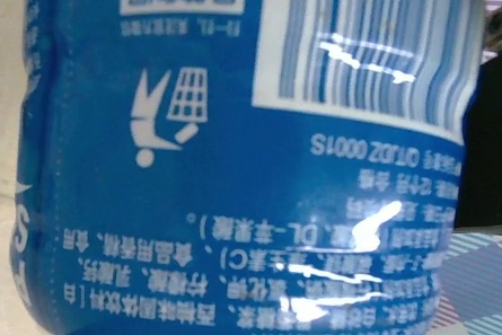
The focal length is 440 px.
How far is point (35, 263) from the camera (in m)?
0.066
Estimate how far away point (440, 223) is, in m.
0.066
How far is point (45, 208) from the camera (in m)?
0.065
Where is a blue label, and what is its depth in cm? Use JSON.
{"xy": [244, 182], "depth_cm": 5.3}
